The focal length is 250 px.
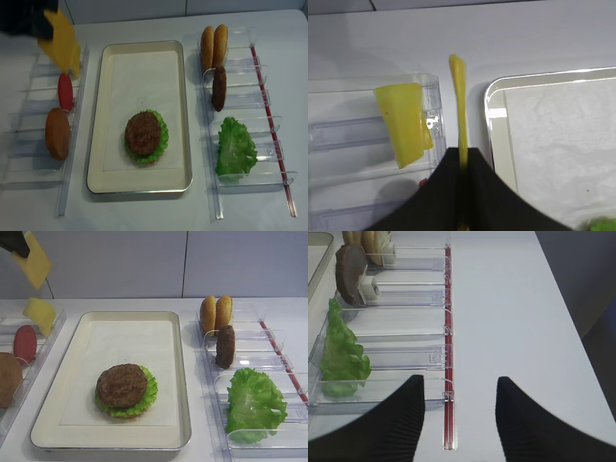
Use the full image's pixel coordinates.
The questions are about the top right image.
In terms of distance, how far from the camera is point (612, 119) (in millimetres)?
354

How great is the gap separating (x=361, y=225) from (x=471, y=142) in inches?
6.64

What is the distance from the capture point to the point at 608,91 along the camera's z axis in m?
0.36

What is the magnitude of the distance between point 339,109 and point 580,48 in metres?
0.33

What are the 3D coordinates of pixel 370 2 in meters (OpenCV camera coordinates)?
(-0.116, -0.143, 0.321)

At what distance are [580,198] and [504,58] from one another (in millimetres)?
212

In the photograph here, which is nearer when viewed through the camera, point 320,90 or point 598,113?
point 320,90

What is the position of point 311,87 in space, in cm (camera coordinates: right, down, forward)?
(-18.9, -3.5, 32.2)

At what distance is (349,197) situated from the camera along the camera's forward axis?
320mm

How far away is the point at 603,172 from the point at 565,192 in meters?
0.06

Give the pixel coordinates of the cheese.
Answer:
(459, 103)

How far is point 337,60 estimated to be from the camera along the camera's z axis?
12.85 inches

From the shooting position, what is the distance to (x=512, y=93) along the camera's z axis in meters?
0.34

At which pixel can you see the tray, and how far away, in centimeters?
(495, 105), 34.1 centimeters

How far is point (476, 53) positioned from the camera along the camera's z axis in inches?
13.51

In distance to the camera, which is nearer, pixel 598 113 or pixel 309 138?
pixel 309 138

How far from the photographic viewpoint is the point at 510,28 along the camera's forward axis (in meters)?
0.35

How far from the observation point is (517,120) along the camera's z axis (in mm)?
343

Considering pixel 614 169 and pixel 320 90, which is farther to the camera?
pixel 614 169
